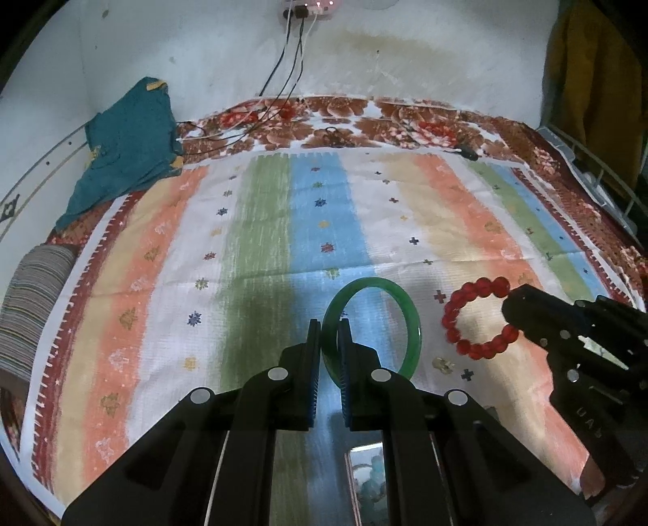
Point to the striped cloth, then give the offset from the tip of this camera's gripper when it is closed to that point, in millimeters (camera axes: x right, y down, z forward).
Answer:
[263, 226], offset (-111, -104, 283)

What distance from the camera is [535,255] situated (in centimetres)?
38.0

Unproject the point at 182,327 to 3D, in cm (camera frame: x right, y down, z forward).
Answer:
(-19.3, 8.0, 28.2)

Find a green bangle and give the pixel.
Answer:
[399,299]

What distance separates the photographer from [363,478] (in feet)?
0.577

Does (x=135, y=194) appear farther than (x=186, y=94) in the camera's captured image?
No

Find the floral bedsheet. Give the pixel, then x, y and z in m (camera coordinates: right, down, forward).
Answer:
(365, 117), at (0.124, -0.506, 0.728)

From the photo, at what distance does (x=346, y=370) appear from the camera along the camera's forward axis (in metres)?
0.084

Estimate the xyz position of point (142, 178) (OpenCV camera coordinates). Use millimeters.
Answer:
(-526, -250, 526)

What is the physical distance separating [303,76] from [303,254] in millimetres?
742

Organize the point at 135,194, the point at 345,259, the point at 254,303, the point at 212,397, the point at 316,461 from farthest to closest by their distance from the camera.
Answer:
the point at 135,194 > the point at 345,259 > the point at 254,303 > the point at 316,461 > the point at 212,397

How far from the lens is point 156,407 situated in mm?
207

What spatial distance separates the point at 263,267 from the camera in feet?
1.165

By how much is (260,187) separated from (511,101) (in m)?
1.182

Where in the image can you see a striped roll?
(32, 307)

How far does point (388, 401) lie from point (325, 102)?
36.33 inches

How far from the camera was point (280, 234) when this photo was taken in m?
0.402

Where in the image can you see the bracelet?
(458, 307)

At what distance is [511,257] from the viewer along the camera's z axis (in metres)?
0.372

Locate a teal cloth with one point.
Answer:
[125,141]

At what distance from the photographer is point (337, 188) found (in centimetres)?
48.7

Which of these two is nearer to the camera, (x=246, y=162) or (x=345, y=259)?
(x=345, y=259)

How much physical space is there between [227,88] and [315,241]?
2.523ft
